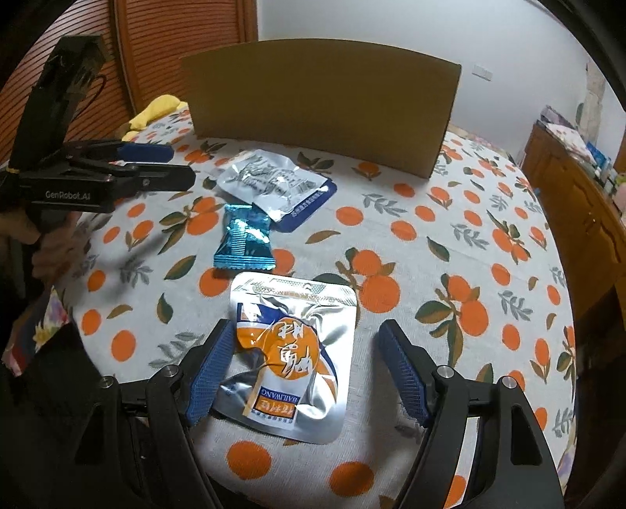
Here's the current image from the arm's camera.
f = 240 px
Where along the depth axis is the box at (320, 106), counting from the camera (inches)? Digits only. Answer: 7.7
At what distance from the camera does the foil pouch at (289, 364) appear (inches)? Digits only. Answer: 3.9
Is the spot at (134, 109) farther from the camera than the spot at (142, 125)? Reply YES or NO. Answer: YES
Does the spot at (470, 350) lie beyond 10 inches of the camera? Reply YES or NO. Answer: NO
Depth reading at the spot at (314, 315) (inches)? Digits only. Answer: 4.5
